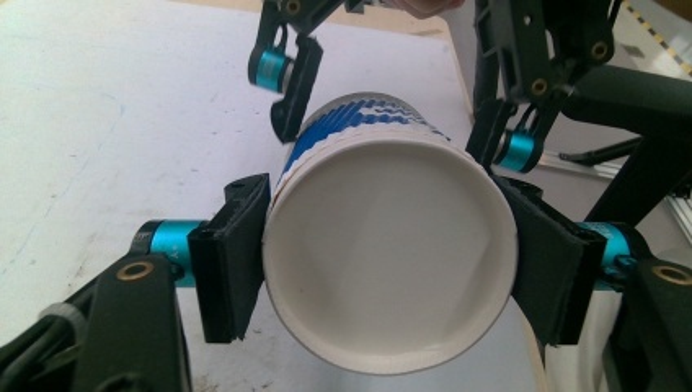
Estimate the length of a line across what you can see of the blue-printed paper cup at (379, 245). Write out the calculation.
Physical size ≈ 6.0 cm
Endpoints: (299, 340), (461, 150)
Apparent size = √((461 - 299)² + (340 - 150)²) = 250 px
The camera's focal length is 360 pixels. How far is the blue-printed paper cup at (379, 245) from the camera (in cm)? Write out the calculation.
Distance = focal length × physical size / apparent size = 360 × 6.0 / 250 = 8.6 cm
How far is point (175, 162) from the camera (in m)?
0.262
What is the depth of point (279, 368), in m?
0.181
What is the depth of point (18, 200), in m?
0.228
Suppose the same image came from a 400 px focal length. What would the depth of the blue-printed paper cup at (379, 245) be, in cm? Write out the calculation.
Distance = focal length × physical size / apparent size = 400 × 6.0 / 250 = 9.6 cm
